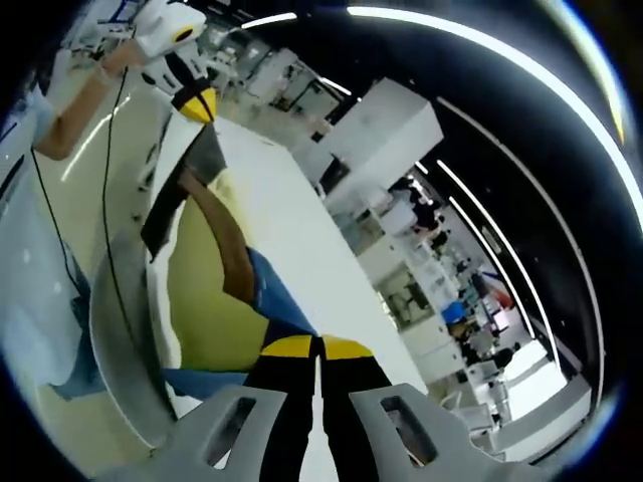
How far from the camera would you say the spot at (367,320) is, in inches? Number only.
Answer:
39.8
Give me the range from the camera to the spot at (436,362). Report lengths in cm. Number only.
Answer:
189.6
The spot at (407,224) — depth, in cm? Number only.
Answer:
251.6
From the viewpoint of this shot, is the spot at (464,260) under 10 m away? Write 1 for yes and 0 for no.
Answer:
1
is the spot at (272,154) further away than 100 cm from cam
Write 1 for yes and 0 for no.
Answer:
1
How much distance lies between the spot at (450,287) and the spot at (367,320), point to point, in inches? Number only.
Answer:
67.4
